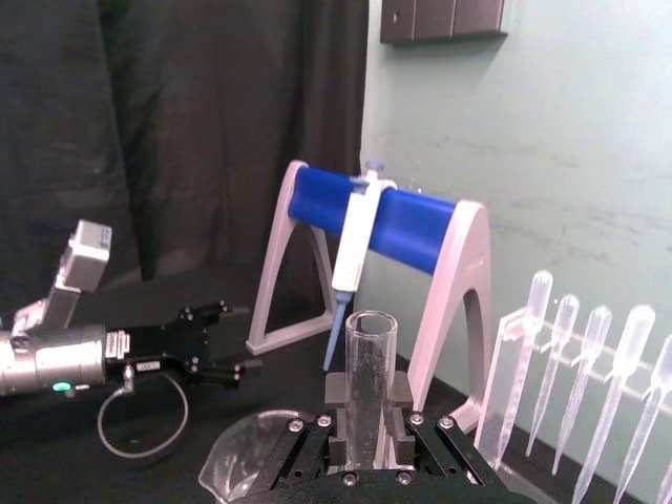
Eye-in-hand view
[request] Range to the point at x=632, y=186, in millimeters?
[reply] The point at x=632, y=186 lies at roughly 607 millimeters from the camera.
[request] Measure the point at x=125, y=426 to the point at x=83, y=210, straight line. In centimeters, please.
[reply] The point at x=125, y=426 and the point at x=83, y=210 are 42.0 centimeters apart.
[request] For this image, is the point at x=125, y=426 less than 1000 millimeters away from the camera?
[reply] yes
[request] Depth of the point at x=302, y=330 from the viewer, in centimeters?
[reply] The point at x=302, y=330 sits 67.6 centimeters from the camera.
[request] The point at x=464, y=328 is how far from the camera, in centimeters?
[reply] Seen from the camera, the point at x=464, y=328 lies at a depth of 90.0 centimeters.
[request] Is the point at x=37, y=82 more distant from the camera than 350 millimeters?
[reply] yes
